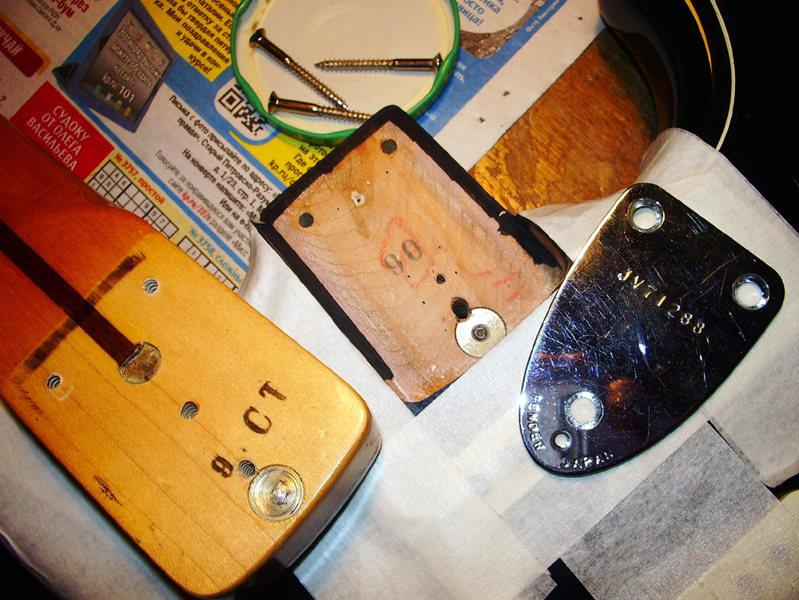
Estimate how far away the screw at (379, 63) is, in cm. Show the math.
Endpoints: (317, 67), (443, 61)
Actual size ≈ 4.3 cm
Apparent size = √((443 − 317)² + (67 − 61)²) = 126 px
Focal length ≈ 810 px
Depth = focal length × actual size ÷ apparent size = 810 × 4.3 ÷ 126 = 27.6 cm
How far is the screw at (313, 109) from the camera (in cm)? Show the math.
Endpoints: (268, 100), (363, 122)
Actual size ≈ 3.4 cm
Apparent size = √((363 − 268)² + (122 − 100)²) = 98 px
Depth = focal length × actual size ÷ apparent size = 810 × 3.4 ÷ 98 = 28.1 cm
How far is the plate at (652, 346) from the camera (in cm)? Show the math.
Endpoints: (718, 228), (543, 470)
Actual size ≈ 8.1 cm
Apparent size = √((718 − 543)² + (470 − 228)²) = 299 px
Depth = focal length × actual size ÷ apparent size = 810 × 8.1 ÷ 299 = 21.9 cm
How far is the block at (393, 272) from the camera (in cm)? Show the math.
Endpoints: (331, 151), (496, 344)
Actual size ≈ 7.1 cm
Apparent size = √((496 − 331)² + (344 − 151)²) = 254 px
Depth = focal length × actual size ÷ apparent size = 810 × 7.1 ÷ 254 = 22.6 cm
